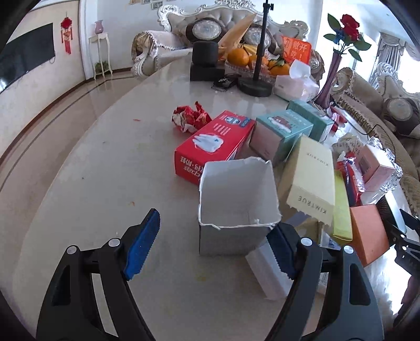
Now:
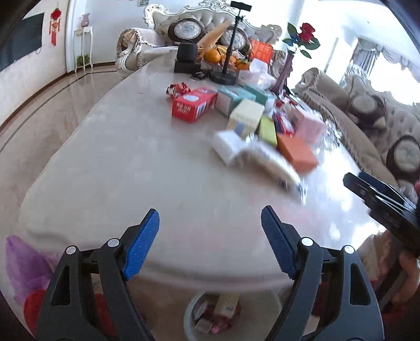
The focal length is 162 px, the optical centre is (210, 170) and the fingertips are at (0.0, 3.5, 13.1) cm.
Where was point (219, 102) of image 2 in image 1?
[258, 139]
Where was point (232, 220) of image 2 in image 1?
out of view
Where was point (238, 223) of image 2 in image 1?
out of view
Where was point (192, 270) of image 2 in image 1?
out of view
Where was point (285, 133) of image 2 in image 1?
[357, 198]
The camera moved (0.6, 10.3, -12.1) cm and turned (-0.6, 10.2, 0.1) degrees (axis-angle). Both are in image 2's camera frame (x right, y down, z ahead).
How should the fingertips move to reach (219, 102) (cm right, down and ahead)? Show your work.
In image 1: (258, 139)
Lens distortion: too large to triangulate
Estimated depth ~ 32.0 cm
Right of the camera ~ 2.0 cm
Down from the camera ~ -14.3 cm
Offset = (right, down, depth) - fingertips = (2.0, -14.3, 32.0) - (0.0, 3.5, 13.1) = (2.0, -17.8, 18.9) cm
If I closed now, would that point be between the fingertips? no
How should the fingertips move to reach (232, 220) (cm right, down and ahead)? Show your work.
In image 1: out of view, so can't triangulate
Estimated depth ~ 16.6 cm
Right of the camera ~ 2.4 cm
Down from the camera ~ 5.4 cm
Offset = (right, down, depth) - fingertips = (2.4, 5.4, 16.6) - (0.0, 3.5, 13.1) = (2.4, 1.9, 3.5) cm
If I closed now, would that point be between the fingertips? no
